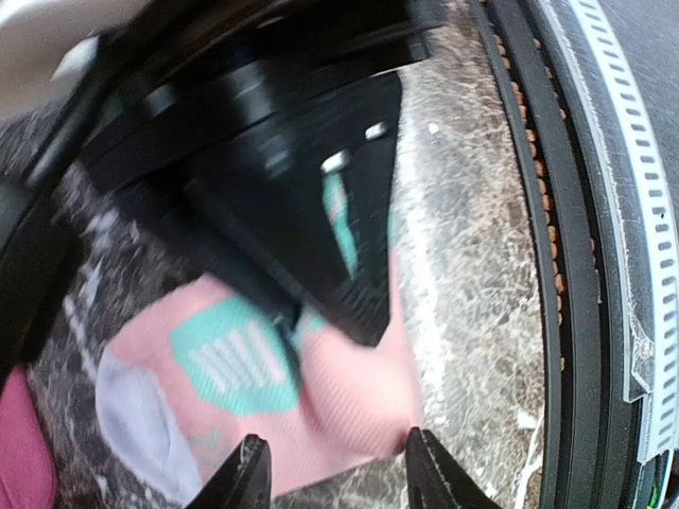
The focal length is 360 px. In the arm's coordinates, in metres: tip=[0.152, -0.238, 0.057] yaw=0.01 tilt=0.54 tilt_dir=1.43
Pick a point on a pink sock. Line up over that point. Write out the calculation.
Pink sock: pixel (198, 373)
Where the gripper would land: (335, 433)
Error right in the picture ≈ -0.047 m
Error up in the picture ≈ 0.015 m
Picture right, in the arm's axes = (cos(yaw), sin(yaw)) = (cos(0.01), sin(0.01)) = (1.000, 0.010)
Picture up, in the arm's axes = (-sin(yaw), cos(yaw)) = (-0.010, 1.000)
Move = error right × picture right + error up × picture up = -0.047 × (1.000, 0.010) + 0.015 × (-0.010, 1.000) = (-0.047, 0.015) m
Goal = tip + move = (0.152, -0.238) + (-0.047, 0.015) = (0.105, -0.223) m
Length of the move = √((-0.047)² + 0.015²) = 0.049 m
Lined up before the move (within 0.02 m)? 0.049 ≥ 0.02, so no
